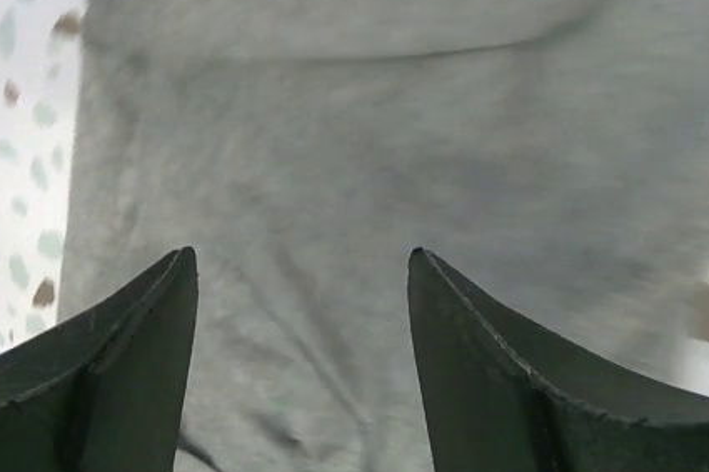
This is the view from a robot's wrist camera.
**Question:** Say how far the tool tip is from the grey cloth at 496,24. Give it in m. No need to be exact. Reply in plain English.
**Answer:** Right now, the grey cloth at 496,24 is 0.09 m from the gripper tips.

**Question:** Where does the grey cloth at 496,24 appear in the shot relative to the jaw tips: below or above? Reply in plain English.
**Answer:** The grey cloth at 496,24 appears above the jaw tips in the shot.

